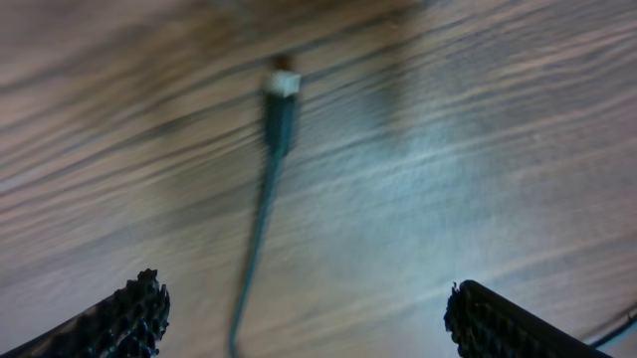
> Quick one: depth of point [508, 200]?
134 mm
> farther from camera: point [379, 199] or point [364, 262]?
point [364, 262]
> Estimate the real-world distance between point [329, 246] and point [192, 104].
85 mm
> depth of point [329, 246]
151 mm
